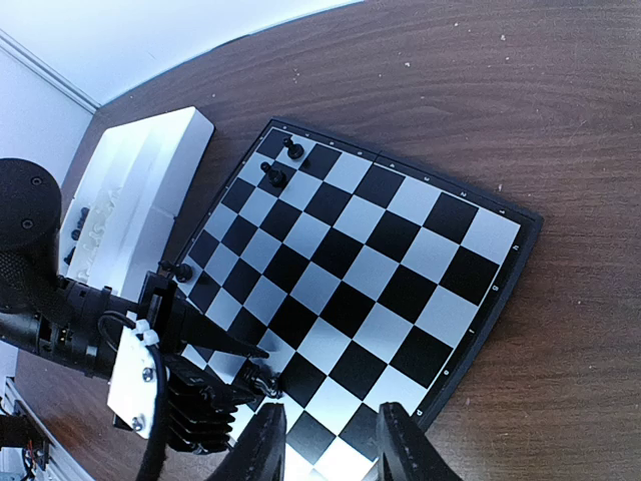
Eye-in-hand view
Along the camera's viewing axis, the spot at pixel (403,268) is 23.5 cm out.
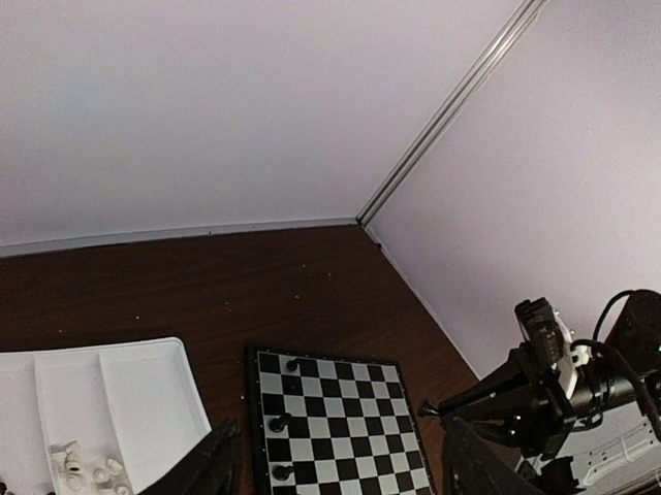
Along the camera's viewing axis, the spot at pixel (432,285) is 86.6 cm out.
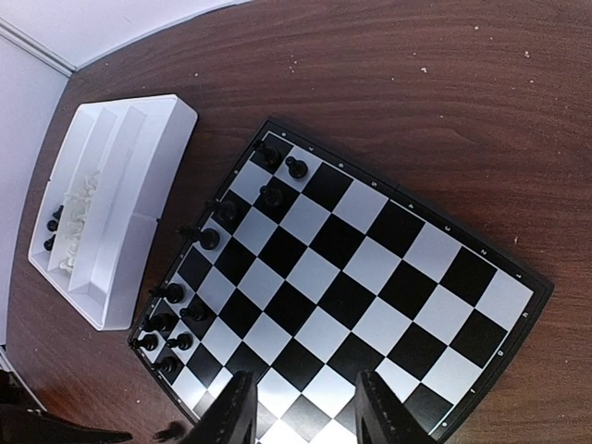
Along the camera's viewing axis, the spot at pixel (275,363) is 22.8 cm out.
